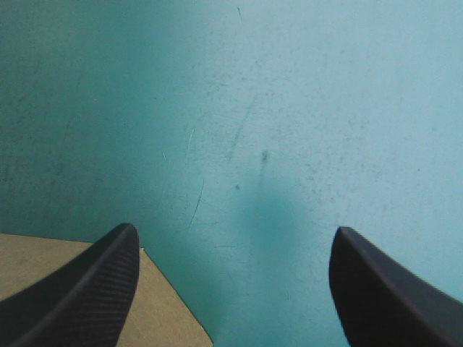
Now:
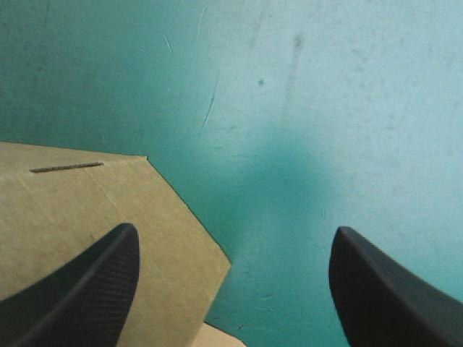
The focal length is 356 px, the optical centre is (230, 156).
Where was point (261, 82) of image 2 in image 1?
[237, 187]
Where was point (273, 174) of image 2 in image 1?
[248, 262]
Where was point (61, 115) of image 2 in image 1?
[73, 212]
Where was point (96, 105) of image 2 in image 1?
[103, 204]
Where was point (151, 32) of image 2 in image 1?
[151, 147]
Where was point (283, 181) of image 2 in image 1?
[257, 267]
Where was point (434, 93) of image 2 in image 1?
[368, 198]
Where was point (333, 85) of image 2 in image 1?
[292, 190]
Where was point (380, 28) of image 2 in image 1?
[325, 148]
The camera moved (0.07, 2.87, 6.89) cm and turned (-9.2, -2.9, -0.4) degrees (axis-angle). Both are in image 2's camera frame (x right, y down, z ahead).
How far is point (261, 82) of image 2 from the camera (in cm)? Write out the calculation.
Same point in image 1: (237, 187)
Lens distortion: small
Without the rotation = (237, 187) rotated by (9.2, 2.9, 0.4) degrees = (255, 130)
Parallax in y = 130 - 82 = 48 px
Pixels from centre = 130 - 156 = -26 px
Depth = (focal length × move down - pixels from centre × move ahead) / parallax = (356 × 2.87 - (-26) × 6.89) / 48 = (1021.72 - (-179.14)) / 48 = 1200.86 / 48 = 25.0 cm
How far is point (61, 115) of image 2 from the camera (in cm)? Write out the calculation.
Same point in image 1: (73, 212)
Lens distortion: small
Without the rotation = (73, 212) rotated by (9.2, 2.9, 0.4) degrees = (96, 153)
Parallax in y = 153 - 115 = 38 px
Pixels from centre = 153 - 156 = -3 px
Depth = (focal length × move down - pixels from centre × move ahead) / parallax = (356 × 2.87 - (-3) × 6.89) / 38 = (1021.72 - (-20.67)) / 38 = 1042.39 / 38 = 27.4 cm
